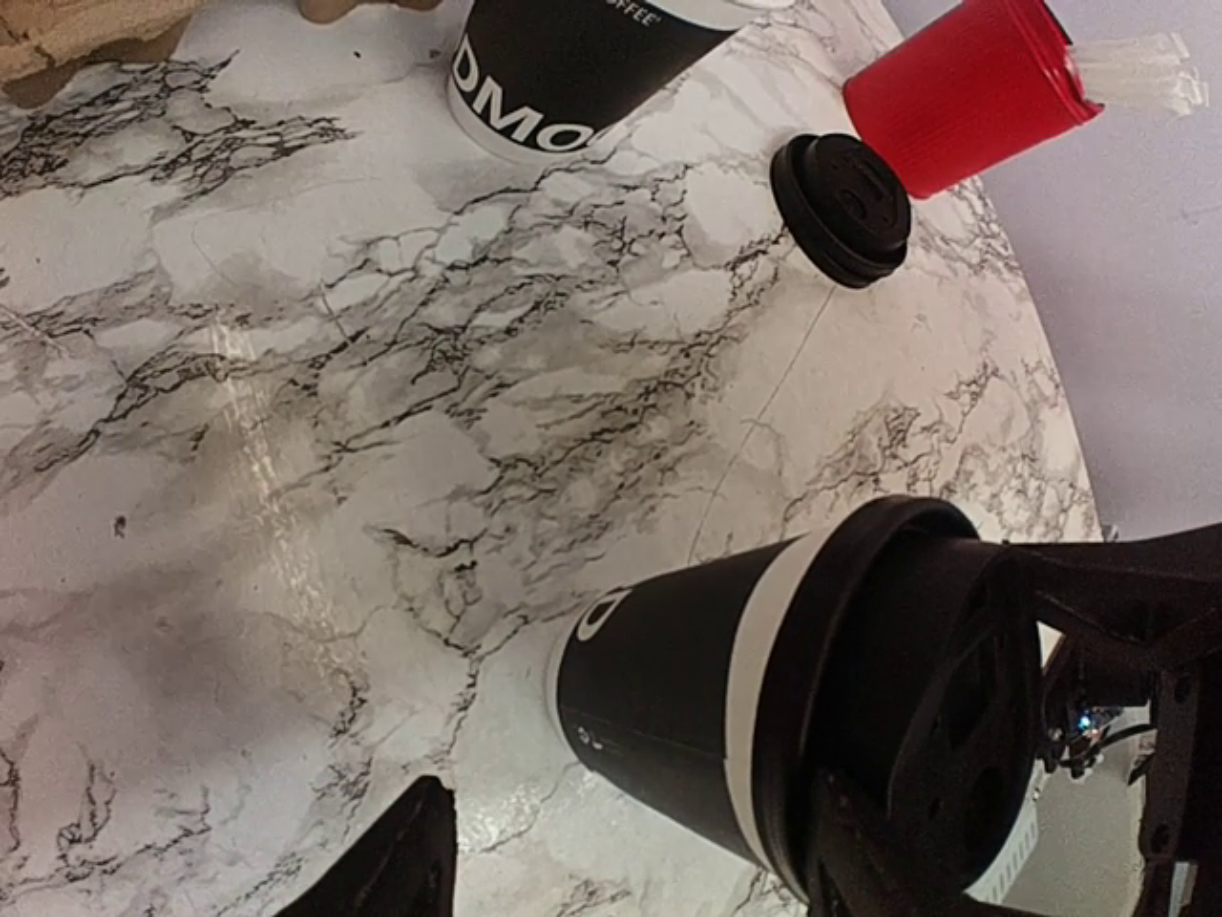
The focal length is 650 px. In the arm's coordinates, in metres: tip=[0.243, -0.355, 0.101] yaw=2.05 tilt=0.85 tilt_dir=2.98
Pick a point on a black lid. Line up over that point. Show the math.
Black lid: pixel (842, 201)
Spot straight below the gripper: (445, 719)
Offset right in the picture ≈ 0.175 m
Offset up in the picture ≈ 0.221 m
Picture right, in the arm's axes = (cos(yaw), sin(yaw)) = (cos(2.05), sin(2.05)) = (-0.461, 0.887)
Picture up, in the arm's axes = (-sin(yaw), cos(yaw)) = (-0.887, -0.461)
Move = offset right × picture right + offset up × picture up = 0.175 × (-0.461, 0.887) + 0.221 × (-0.887, -0.461) = (-0.277, 0.053) m
Target = tip + move = (0.243, -0.355) + (-0.277, 0.053) = (-0.034, -0.302) m
Distance to move = √((-0.277)² + 0.053²) = 0.282 m
Already lined up (within 0.02 m)? 0.282 ≥ 0.02, so no
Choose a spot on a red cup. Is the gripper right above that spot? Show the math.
Red cup: pixel (982, 86)
Spot straight below the gripper: (445, 719)
Offset right in the picture ≈ 0.263 m
Offset up in the picture ≈ 0.319 m
Picture right, in the arm's axes = (cos(yaw), sin(yaw)) = (cos(2.05), sin(2.05)) = (-0.461, 0.887)
Picture up, in the arm's axes = (-sin(yaw), cos(yaw)) = (-0.887, -0.461)
Move = offset right × picture right + offset up × picture up = 0.263 × (-0.461, 0.887) + 0.319 × (-0.887, -0.461) = (-0.404, 0.086) m
Target = tip + move = (0.243, -0.355) + (-0.404, 0.086) = (-0.161, -0.269) m
Distance to move = √((-0.404)² + 0.086²) = 0.413 m
Lined up (within 0.02 m)? 0.413 ≥ 0.02, so no
